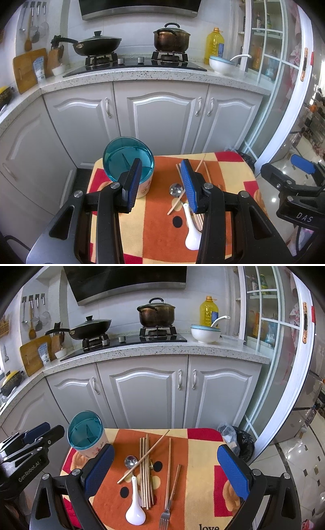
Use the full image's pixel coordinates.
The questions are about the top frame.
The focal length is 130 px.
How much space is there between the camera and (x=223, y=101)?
23.61 inches

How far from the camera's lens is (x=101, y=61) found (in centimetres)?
61.2

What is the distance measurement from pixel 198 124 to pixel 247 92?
35.4cm

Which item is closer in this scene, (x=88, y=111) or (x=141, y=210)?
(x=141, y=210)

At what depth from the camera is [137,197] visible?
0.306 m

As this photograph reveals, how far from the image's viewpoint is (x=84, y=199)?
0.062m

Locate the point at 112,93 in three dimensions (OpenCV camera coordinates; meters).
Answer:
(-0.217, -0.176, 0.512)

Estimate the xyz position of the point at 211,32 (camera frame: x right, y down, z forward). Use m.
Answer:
(0.436, -0.867, 0.756)

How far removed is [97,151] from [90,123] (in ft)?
0.732

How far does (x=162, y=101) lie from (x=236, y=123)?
50.5 centimetres

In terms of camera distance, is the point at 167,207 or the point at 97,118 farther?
the point at 97,118

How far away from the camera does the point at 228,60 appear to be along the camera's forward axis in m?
0.462

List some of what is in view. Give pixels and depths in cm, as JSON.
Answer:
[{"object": "holder", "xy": [128, 160], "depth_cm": 32.4}, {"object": "metal spoon", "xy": [176, 189], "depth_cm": 32.5}]

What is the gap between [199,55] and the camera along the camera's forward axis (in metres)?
0.897

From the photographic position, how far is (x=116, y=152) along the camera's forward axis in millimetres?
304

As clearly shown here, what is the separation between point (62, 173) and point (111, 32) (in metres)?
1.118

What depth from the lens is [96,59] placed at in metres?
0.570
